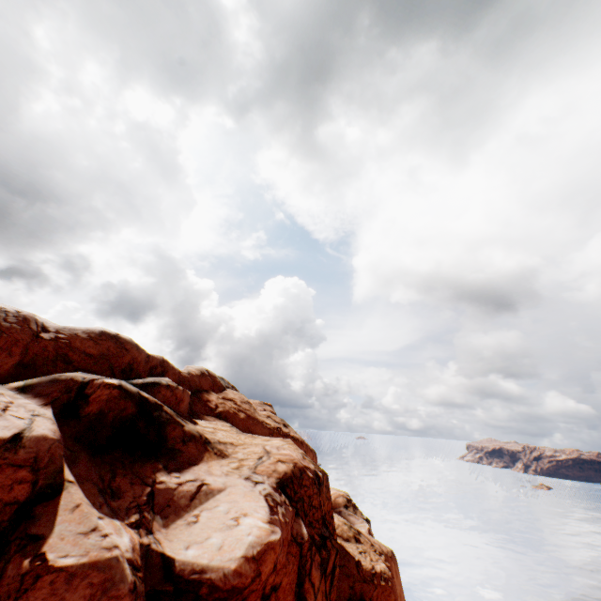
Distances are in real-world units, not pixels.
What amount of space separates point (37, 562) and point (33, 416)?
22.8ft

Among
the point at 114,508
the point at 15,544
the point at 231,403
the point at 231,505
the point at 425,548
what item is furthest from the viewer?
the point at 425,548

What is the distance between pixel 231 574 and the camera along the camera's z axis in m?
11.8

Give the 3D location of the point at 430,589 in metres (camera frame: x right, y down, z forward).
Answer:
(22.07, 49.01, 51.00)

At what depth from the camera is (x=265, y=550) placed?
1298cm

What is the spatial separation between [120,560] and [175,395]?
1440 centimetres

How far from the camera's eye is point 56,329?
2250 centimetres

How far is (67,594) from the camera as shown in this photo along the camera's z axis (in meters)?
9.34

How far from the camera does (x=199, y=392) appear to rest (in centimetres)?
3180

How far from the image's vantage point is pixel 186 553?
41.3 feet

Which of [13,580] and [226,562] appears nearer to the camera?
[13,580]

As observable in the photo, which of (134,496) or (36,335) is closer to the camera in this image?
(134,496)

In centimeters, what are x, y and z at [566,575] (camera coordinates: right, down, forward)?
(5158, 5322, 5822)

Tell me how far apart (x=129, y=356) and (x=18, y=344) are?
6.76 meters

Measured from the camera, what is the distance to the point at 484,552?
218 feet

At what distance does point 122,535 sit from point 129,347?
620 inches

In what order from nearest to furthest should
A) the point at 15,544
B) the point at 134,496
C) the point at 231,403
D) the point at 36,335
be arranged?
the point at 15,544
the point at 134,496
the point at 36,335
the point at 231,403

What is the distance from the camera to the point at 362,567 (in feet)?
74.3

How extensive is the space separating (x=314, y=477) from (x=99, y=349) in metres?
18.4

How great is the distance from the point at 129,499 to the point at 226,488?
5077 millimetres

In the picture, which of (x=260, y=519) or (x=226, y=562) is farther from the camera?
(x=260, y=519)

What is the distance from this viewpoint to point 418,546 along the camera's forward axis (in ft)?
223

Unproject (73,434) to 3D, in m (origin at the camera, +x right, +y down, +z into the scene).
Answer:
(-11.94, 7.04, 15.82)
